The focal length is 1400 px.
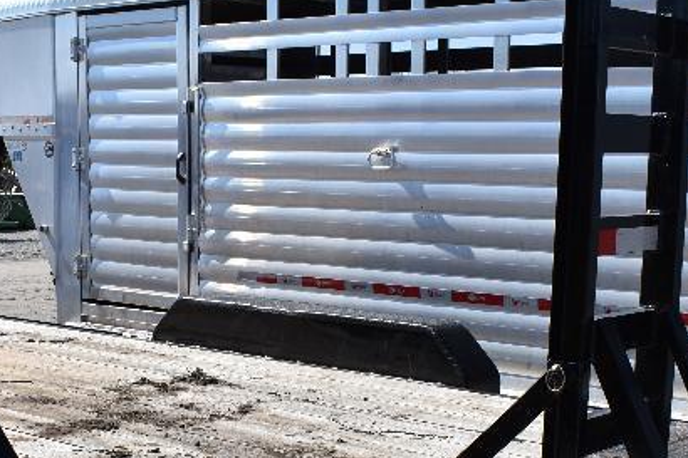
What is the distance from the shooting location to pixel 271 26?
28.2 ft

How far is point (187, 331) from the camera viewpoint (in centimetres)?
763

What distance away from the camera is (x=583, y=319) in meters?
3.25

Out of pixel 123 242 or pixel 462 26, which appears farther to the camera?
pixel 123 242

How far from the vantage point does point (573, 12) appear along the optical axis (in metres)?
3.22

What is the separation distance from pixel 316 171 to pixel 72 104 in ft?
8.49

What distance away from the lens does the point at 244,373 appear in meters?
6.59

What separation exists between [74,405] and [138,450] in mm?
883

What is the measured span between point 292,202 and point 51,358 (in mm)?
2237

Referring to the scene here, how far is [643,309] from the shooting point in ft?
12.0

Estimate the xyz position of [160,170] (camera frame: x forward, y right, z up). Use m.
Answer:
(9.59, -1.26, 0.40)

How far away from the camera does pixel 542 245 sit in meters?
7.41

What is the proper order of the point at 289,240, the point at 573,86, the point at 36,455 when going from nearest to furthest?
1. the point at 573,86
2. the point at 36,455
3. the point at 289,240

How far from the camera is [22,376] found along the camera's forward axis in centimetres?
641

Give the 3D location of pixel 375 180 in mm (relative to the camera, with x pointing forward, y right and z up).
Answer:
(8168, 175, 276)

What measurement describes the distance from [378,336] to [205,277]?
2.57 metres

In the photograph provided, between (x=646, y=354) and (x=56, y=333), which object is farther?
(x=56, y=333)

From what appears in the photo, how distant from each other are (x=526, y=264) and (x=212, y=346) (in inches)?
68.0

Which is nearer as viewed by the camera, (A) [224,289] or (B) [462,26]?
(B) [462,26]

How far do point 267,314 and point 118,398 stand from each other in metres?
1.47

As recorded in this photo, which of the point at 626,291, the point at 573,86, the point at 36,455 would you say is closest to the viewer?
the point at 573,86

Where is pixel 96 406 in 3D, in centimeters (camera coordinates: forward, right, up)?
(574, -103, -74)

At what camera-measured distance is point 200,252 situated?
923 centimetres
